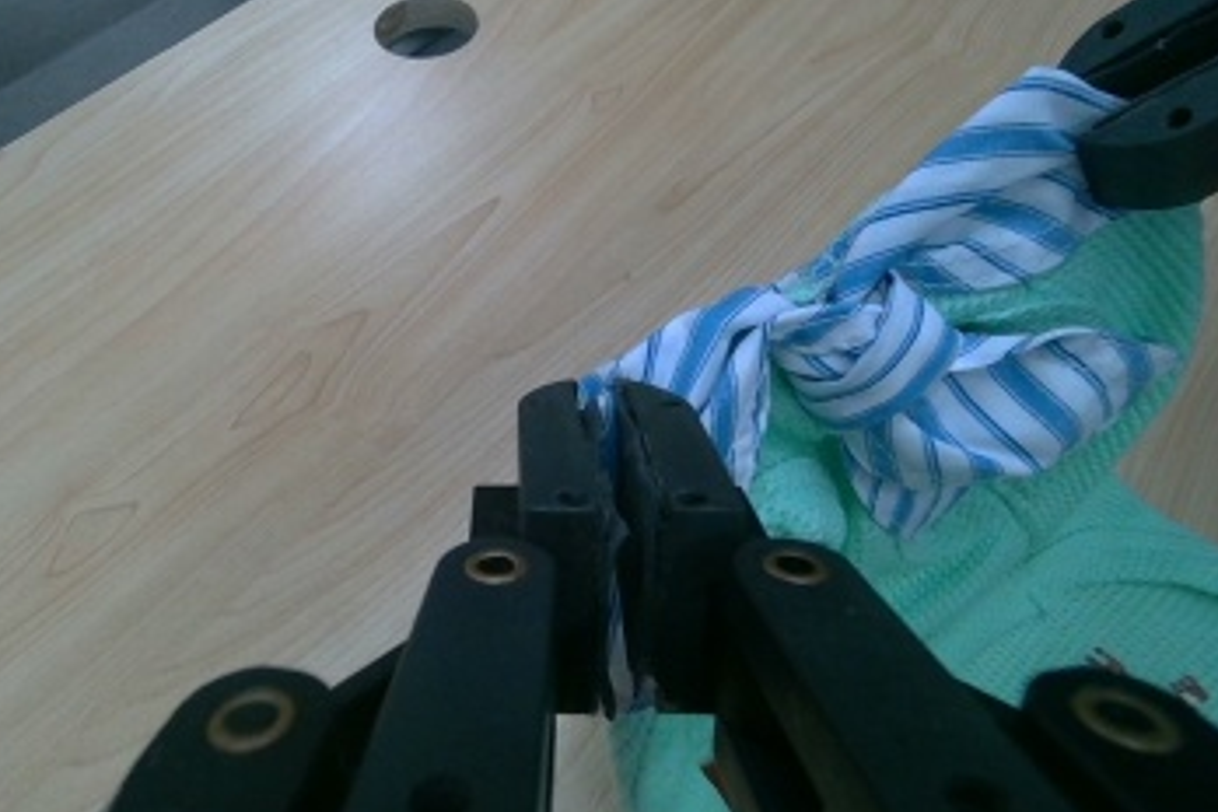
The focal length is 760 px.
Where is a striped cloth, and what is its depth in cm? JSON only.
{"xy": [957, 407], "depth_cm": 11.4}
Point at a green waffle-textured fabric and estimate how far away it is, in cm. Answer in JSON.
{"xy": [1055, 579], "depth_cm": 20.1}
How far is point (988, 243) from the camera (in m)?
0.13
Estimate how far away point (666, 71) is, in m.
0.33
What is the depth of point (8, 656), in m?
0.22
